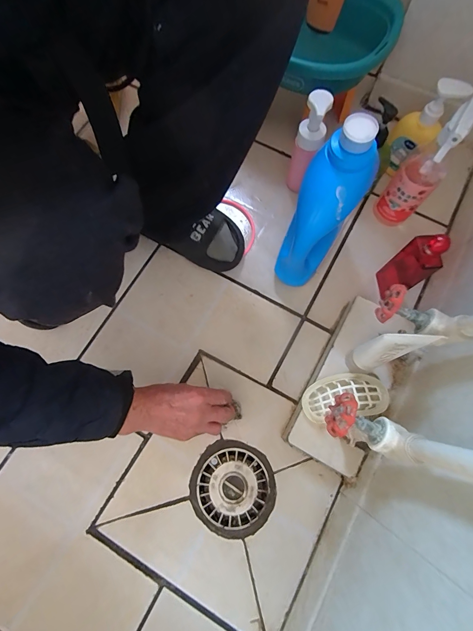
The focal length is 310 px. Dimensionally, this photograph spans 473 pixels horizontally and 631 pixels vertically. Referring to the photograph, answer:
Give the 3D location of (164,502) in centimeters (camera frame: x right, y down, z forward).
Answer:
(-11.0, 28.5, 47.2)

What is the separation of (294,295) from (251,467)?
0.30 m

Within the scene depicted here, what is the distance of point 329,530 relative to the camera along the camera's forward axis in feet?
1.45

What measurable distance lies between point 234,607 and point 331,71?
81.8 centimetres

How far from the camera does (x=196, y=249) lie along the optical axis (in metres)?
0.54

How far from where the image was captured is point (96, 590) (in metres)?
0.43

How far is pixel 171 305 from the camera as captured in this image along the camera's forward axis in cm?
55.6

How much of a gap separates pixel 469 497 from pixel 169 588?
412 millimetres

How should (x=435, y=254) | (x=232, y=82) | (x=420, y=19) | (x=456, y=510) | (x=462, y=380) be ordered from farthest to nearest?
1. (x=420, y=19)
2. (x=435, y=254)
3. (x=462, y=380)
4. (x=232, y=82)
5. (x=456, y=510)

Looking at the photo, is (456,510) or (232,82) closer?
(456,510)

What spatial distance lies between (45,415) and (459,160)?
0.86 metres

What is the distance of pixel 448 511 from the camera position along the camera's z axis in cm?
26.5

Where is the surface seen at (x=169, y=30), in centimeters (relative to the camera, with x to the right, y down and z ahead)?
(-5.8, -24.7, 27.0)

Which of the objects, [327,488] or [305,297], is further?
[305,297]

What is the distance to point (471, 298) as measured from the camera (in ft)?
1.40

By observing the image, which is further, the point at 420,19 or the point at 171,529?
the point at 420,19

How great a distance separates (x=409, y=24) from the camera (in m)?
0.53

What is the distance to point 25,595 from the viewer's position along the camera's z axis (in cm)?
42.5

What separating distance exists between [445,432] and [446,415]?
2.0cm

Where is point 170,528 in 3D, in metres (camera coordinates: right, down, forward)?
(-0.099, 0.317, 0.463)

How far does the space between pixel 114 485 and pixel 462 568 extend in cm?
43.8

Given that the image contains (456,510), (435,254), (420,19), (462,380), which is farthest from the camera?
(420,19)

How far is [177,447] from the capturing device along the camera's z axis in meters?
0.49
